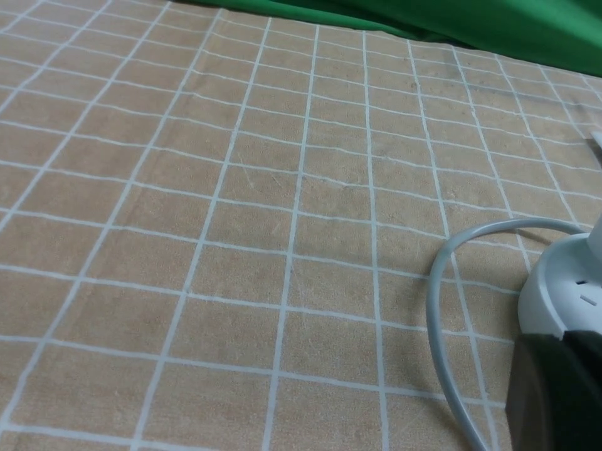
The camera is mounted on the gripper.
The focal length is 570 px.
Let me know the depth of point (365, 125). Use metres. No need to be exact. Depth: 0.49 metres.
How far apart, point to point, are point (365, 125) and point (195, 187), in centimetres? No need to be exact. Best guess: 17 centimetres.
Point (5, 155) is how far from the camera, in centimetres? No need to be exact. Close to 39 centimetres.
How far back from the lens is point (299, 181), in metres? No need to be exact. Close to 0.41 metres.
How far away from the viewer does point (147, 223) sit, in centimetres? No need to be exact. Looks like 35 centimetres.
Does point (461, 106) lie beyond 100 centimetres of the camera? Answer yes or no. No
